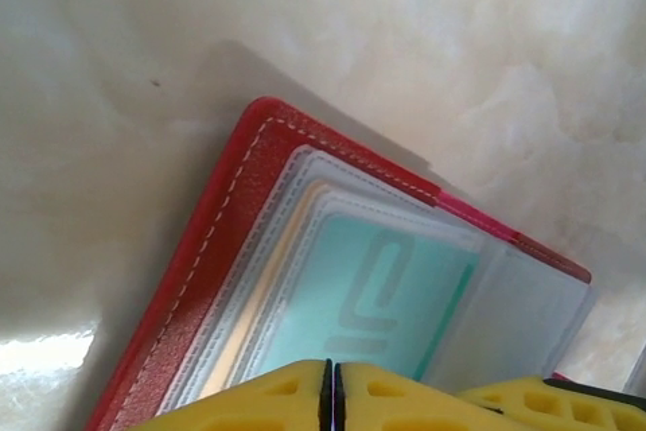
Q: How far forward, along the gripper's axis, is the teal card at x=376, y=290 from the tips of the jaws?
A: 3.7 cm
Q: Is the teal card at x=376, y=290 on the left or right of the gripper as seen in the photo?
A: Right
